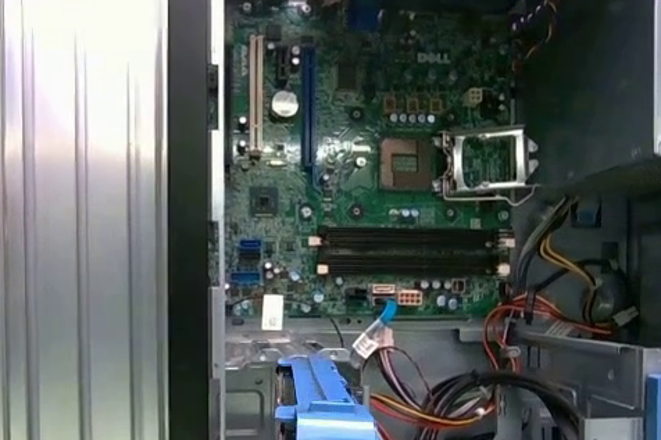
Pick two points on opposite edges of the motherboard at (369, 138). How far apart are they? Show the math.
True size: about 22.4 cm
Endpoints: (368, 312), (370, 26)
Size in pixels = sqrt((370 - 368)^2 + (312 - 26)^2) = 286 px
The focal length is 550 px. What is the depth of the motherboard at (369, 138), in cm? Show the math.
Depth = focal length * true size / size in pixels = 550 * 22.4 / 286 = 43.1 cm
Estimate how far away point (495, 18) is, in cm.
43.3
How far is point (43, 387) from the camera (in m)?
0.429
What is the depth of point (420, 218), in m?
0.434
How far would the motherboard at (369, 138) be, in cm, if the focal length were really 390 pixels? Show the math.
Depth = focal length * true size / size in pixels = 390 * 22.4 / 286 = 30.5 cm
